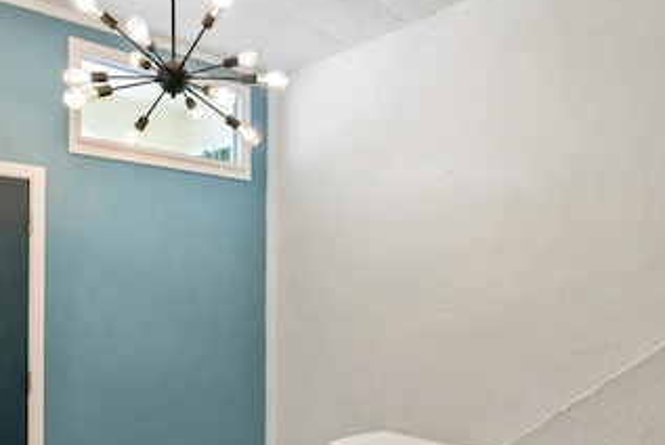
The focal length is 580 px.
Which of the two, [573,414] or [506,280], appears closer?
[573,414]

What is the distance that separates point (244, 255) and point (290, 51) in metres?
1.35

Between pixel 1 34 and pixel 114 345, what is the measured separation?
1.74 m

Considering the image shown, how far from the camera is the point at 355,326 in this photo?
3585mm

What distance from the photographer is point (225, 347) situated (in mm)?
3850

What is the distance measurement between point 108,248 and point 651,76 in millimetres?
2860

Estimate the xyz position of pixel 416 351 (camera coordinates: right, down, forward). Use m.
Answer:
(0.47, 0.74, 3.23)

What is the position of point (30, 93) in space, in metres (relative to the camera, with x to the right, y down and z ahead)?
(-1.60, -0.66, 3.17)

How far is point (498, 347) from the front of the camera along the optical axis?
288 centimetres

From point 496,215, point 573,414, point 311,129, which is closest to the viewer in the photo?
point 573,414

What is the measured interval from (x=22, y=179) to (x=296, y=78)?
1.91 m

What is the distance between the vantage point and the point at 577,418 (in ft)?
3.63

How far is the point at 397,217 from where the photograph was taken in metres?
3.42

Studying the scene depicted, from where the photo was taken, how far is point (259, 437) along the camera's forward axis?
157 inches

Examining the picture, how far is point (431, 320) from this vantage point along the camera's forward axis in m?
3.19

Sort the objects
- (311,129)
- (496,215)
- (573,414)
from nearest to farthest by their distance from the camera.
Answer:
(573,414) < (496,215) < (311,129)

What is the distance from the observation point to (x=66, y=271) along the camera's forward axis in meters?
3.21

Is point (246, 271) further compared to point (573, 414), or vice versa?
point (246, 271)

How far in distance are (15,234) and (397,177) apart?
2.10 metres

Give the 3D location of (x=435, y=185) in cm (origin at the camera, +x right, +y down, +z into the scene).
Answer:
(56, -18, 326)

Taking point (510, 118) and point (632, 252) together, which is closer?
point (632, 252)

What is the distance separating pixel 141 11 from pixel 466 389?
2.67 meters

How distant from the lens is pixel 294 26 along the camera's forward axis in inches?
140
